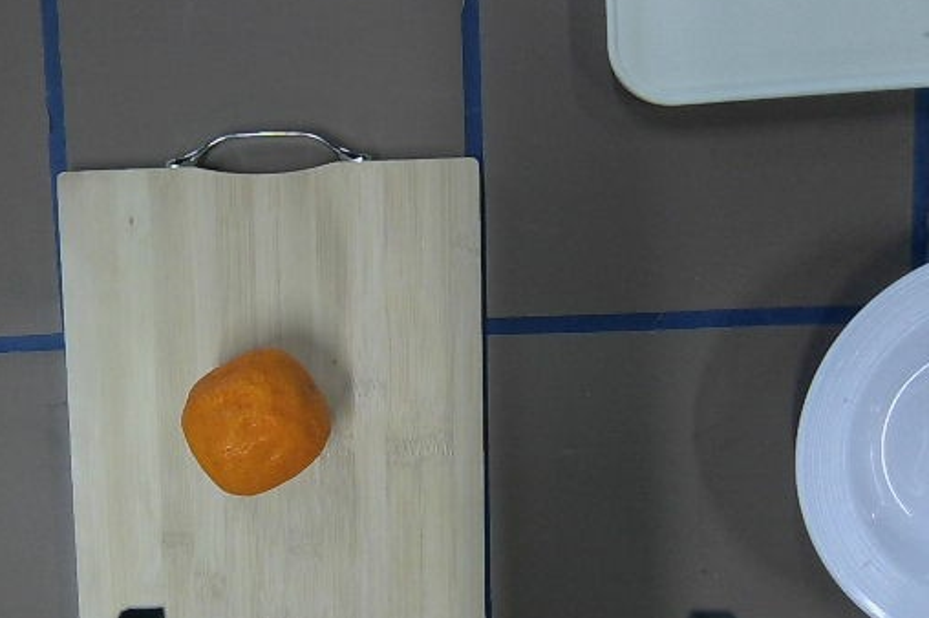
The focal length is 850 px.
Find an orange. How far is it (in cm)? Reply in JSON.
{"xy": [256, 421], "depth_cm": 42.3}
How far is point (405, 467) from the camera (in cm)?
48.8
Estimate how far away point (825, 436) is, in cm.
44.7
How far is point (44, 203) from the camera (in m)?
0.503
